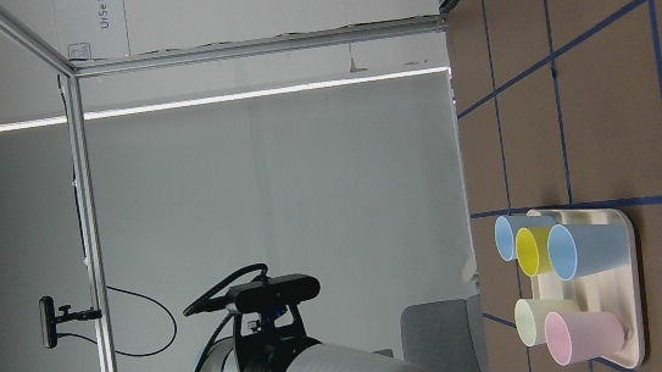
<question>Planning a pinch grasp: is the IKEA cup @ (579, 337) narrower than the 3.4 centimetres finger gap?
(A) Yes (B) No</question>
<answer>(B)</answer>
